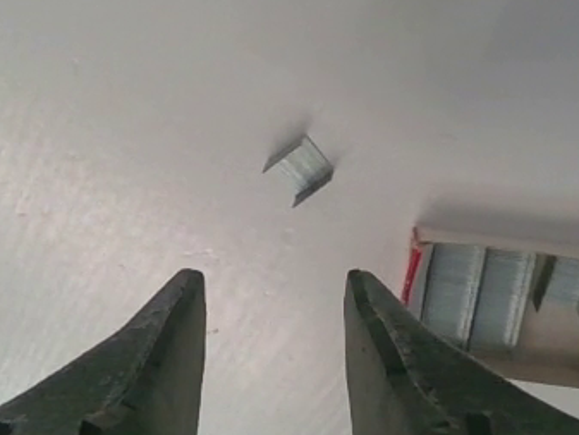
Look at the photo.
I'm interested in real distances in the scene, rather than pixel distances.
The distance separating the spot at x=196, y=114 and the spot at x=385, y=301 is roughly 0.088 m.
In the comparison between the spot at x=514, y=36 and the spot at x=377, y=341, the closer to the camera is the spot at x=377, y=341.
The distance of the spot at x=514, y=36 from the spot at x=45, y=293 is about 0.147 m.
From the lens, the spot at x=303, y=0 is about 0.175 m away.
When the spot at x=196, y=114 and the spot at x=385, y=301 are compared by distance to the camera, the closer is the spot at x=385, y=301.
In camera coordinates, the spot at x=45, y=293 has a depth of 0.216 m.
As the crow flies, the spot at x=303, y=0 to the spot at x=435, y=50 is 0.034 m.
